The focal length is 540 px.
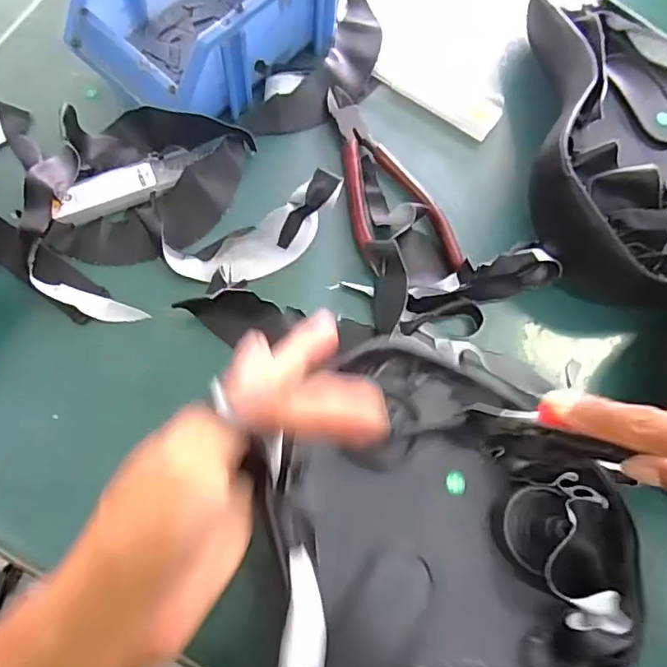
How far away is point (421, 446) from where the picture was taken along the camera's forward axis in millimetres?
283

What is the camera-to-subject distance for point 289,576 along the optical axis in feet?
0.765

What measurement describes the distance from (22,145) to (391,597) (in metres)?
0.375

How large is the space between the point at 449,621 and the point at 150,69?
36.0 centimetres

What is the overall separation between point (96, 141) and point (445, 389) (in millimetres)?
287

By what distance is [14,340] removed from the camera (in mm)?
327

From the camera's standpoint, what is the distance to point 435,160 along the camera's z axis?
0.390 metres

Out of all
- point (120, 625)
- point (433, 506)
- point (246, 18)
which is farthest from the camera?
point (246, 18)

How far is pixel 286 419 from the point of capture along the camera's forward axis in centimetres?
21.5

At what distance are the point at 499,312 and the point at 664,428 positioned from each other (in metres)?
0.151

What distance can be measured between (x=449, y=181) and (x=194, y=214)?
0.180 m

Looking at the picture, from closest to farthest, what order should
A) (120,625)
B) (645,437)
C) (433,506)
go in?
(120,625) → (645,437) → (433,506)

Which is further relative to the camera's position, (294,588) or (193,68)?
(193,68)

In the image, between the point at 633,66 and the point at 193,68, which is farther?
the point at 633,66

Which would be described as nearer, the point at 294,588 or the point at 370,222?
the point at 294,588

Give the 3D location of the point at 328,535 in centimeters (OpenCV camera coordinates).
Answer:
(-0.3, 9.3, 25.4)

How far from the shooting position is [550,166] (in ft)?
1.066

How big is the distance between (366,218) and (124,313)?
169 mm

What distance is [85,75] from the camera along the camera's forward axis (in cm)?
39.2

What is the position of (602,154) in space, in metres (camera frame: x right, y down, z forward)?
(0.154, -0.103, 0.315)

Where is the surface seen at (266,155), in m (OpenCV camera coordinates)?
(-0.048, -0.127, 0.379)

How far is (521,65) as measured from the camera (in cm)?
42.6

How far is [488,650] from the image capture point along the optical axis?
245mm
